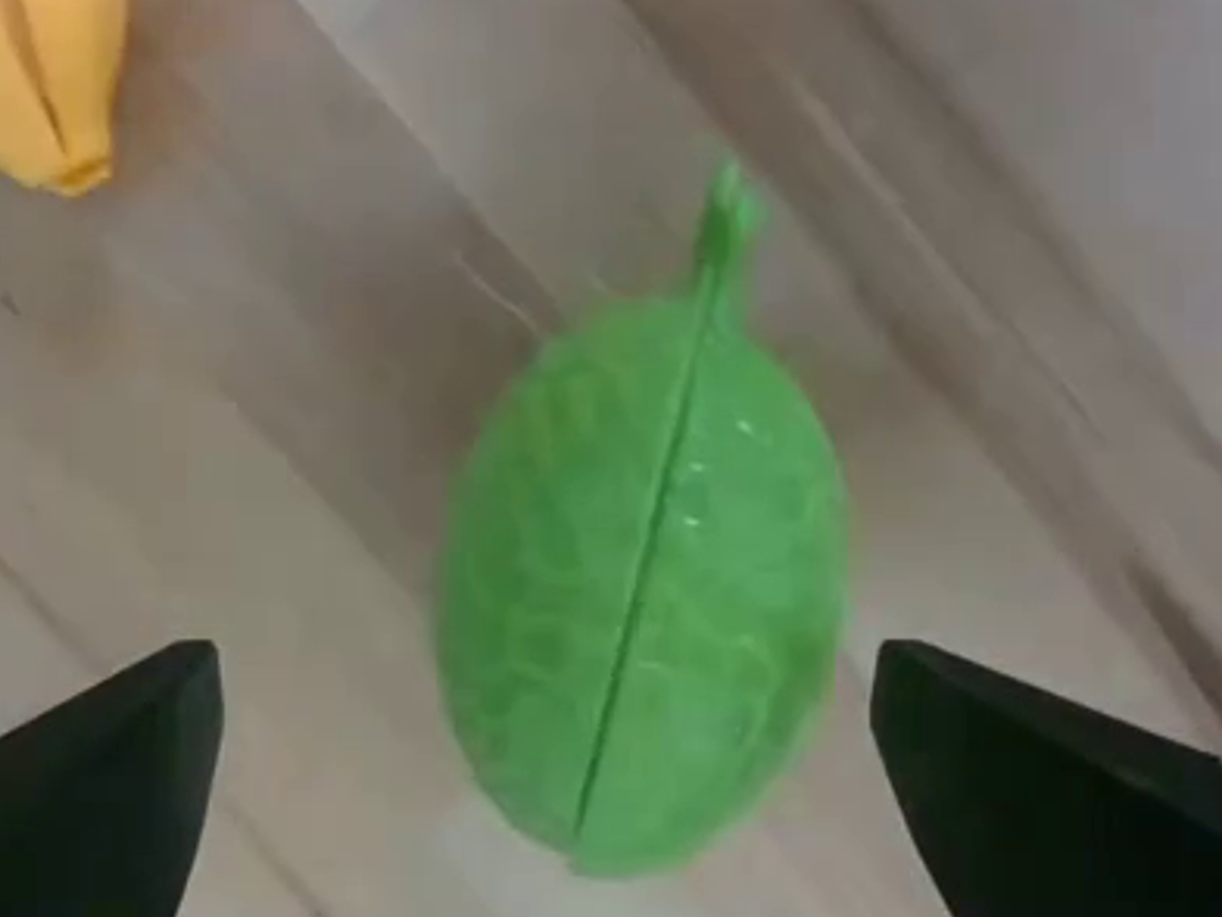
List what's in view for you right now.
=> Green oval object with a stem, part of a yellow object, two dark gripper fingers, wood-look surface
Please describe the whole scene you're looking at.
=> I'm looking down at a brownish-grey, wood-look surface with diagonal lines. A green oval object with a short stem and a seam along its length lies near the middle, and part of a yellow object shows at the top left. My two dark gripper fingers are at the lower left and right edges.
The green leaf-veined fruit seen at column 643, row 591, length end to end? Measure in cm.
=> Around 6.5cm long.
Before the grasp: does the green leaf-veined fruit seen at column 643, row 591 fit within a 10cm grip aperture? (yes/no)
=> Yes
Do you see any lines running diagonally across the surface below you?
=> Yes, there are diagonal lines across the surface.
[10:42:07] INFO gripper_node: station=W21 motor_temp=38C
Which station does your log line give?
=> The log line gives the station as W21.
